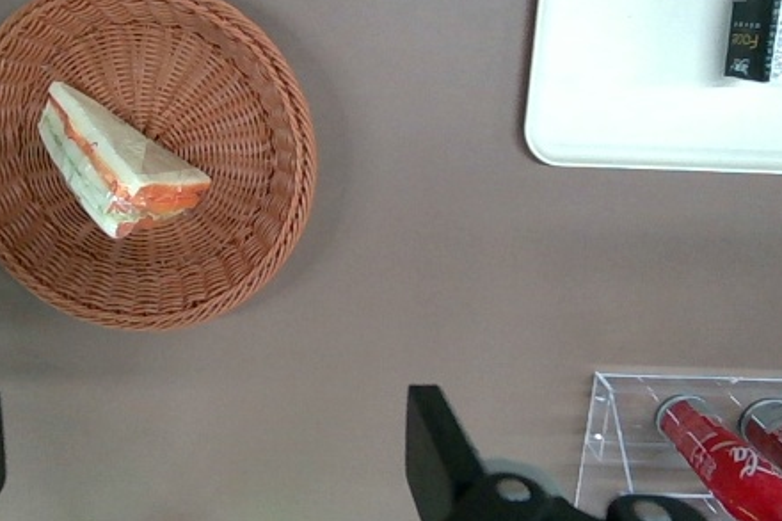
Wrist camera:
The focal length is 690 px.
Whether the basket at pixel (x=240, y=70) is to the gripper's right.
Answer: Nope.
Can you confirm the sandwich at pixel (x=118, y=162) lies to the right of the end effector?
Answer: Nope.
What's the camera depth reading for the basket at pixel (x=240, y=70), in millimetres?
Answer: 572 mm or so.
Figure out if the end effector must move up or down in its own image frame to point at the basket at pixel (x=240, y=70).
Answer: Up.
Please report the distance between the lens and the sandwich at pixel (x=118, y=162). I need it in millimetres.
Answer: Roughly 495 mm from the viewpoint.
